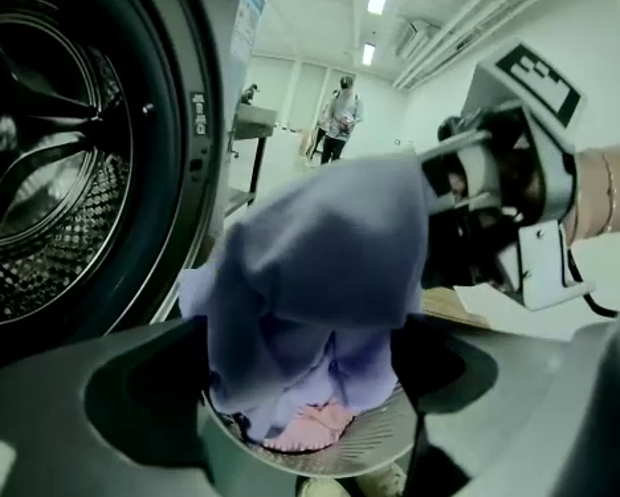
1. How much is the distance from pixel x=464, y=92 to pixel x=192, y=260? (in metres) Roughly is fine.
3.10
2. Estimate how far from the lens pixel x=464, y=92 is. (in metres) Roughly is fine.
1.64
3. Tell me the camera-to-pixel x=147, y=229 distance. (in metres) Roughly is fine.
0.20
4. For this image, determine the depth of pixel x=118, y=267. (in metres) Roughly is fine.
0.19
